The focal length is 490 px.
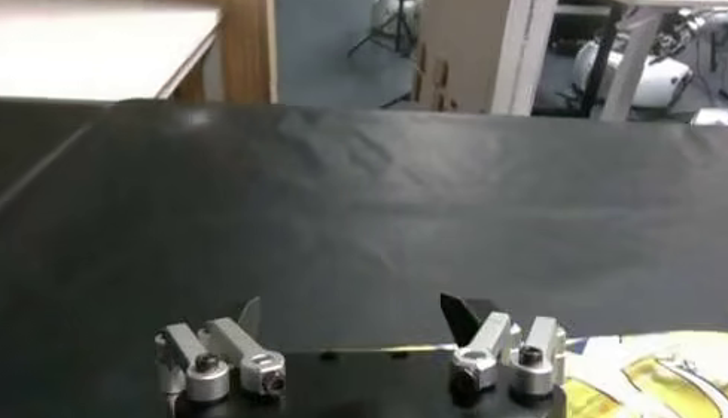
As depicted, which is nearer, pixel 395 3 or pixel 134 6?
pixel 134 6

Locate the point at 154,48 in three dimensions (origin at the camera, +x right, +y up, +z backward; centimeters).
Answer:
(-33.7, 25.7, -75.2)

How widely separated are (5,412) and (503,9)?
1.155m

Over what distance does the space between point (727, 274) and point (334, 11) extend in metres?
4.337

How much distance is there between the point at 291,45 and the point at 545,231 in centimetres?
330.0

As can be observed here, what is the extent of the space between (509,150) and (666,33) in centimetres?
198.9

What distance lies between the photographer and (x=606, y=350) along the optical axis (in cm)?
28.6

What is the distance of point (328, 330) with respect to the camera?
0.297 metres

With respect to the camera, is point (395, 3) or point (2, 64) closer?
point (2, 64)

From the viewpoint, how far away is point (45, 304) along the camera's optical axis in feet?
0.961

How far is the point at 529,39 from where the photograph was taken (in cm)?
113.9

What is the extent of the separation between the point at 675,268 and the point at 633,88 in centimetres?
132.0

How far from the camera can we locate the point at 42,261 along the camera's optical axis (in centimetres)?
32.4

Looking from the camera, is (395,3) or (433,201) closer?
(433,201)

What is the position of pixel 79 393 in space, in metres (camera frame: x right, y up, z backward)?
(-0.148, -0.096, -0.247)

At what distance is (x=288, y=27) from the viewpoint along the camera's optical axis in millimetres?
3762

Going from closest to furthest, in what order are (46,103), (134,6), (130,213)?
(130,213) < (46,103) < (134,6)

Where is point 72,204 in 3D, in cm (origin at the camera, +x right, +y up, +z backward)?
(-23.6, 0.3, -37.9)

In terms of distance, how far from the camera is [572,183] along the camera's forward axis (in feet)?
1.518

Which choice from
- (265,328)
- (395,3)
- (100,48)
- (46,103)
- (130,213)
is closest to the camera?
(265,328)

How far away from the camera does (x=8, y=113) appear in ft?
1.661

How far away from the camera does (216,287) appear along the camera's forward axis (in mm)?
318

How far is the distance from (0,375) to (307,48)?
10.975 ft
